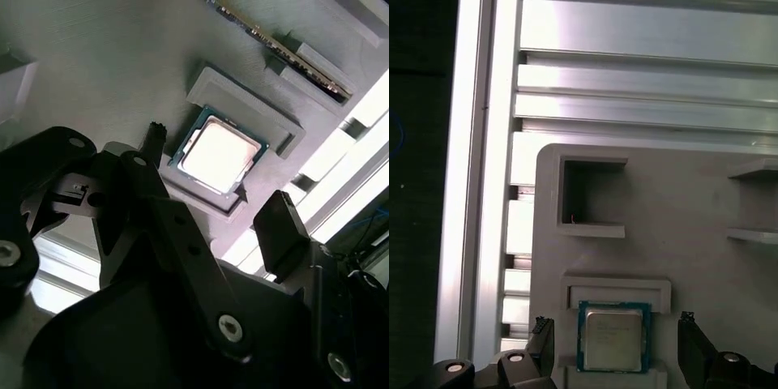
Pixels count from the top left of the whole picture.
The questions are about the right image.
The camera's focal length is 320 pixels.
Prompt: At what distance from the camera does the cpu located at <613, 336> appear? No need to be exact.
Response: 16 centimetres

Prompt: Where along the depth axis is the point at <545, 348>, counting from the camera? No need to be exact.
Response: 12 centimetres

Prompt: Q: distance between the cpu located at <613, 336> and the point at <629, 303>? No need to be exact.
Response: 2 centimetres

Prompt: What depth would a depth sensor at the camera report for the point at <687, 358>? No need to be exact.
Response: 12 centimetres

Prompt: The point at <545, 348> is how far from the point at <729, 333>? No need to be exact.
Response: 11 centimetres

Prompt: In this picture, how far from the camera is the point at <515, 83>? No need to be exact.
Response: 19 centimetres

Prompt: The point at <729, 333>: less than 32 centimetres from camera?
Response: yes

